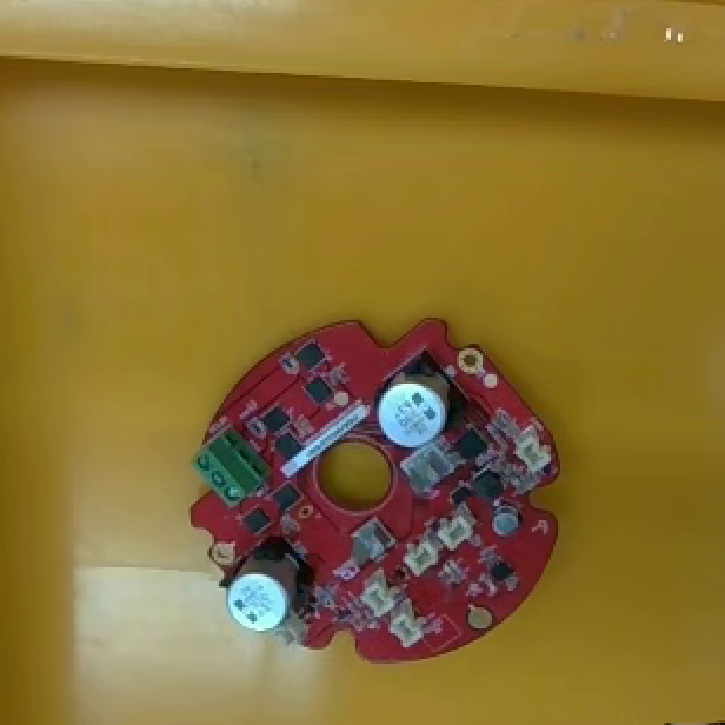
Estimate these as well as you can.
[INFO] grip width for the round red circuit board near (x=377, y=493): 82mm.
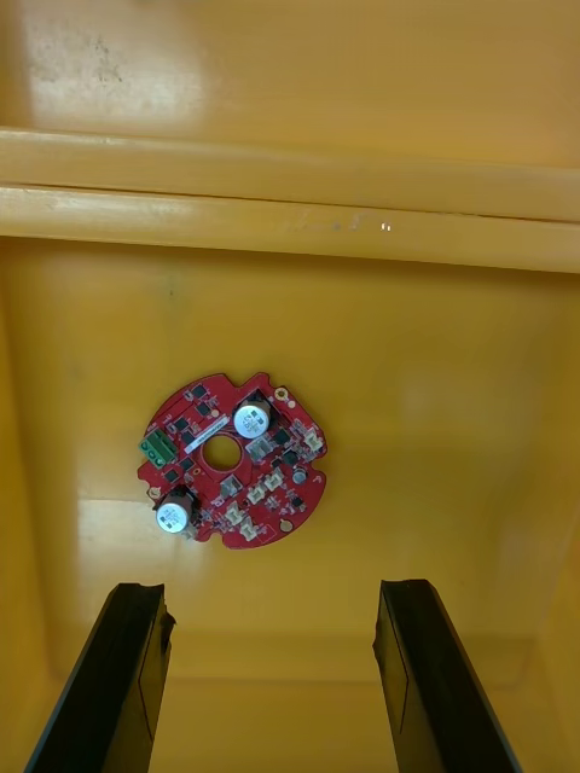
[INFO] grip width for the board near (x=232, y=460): 83mm.
